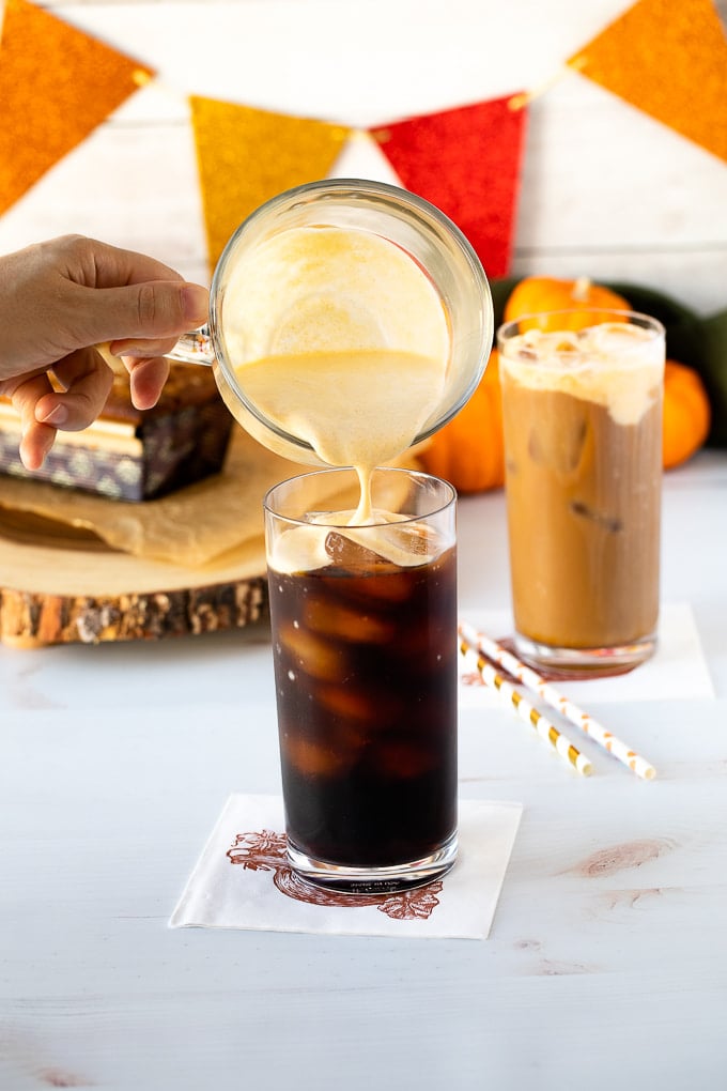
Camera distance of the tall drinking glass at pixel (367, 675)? Around 678 millimetres
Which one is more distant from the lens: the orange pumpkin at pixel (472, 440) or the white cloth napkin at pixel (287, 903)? The orange pumpkin
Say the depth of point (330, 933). Around 685 millimetres
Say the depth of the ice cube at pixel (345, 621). Around 675 millimetres
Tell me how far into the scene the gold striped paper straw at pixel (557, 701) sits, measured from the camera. Around 831 millimetres
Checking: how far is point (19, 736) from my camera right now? Around 849 millimetres
